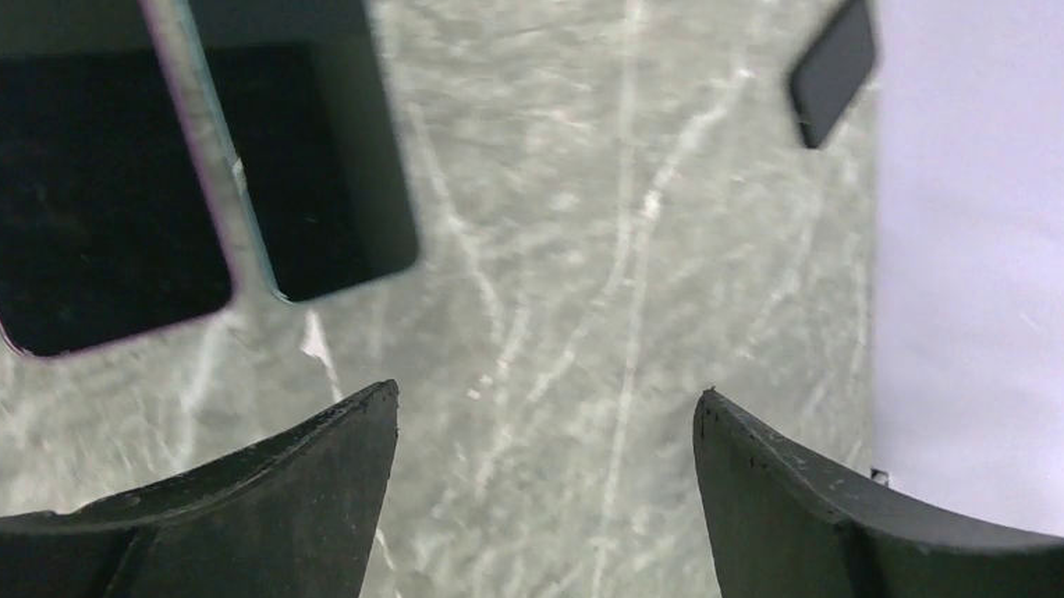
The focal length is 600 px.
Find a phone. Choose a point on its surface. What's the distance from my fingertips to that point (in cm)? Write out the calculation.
Where the fingertips would meet: pixel (544, 398), depth ~ 14.9 cm
Phone: pixel (286, 38), depth ~ 23.5 cm
Forward = object depth - fingertip depth = 23.5 - 14.9 = 8.6 cm
Right of the fingertips ~ -10.6 cm
Down from the fingertips ~ -13.1 cm
Straight-line distance = sqrt(forward**2 + right**2 + down**2) = sqrt(8.6**2 + (-10.6)**2 + (-13.1)**2) = 18.9 cm
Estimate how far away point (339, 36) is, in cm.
24.8
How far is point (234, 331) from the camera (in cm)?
24.3
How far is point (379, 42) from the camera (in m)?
0.265
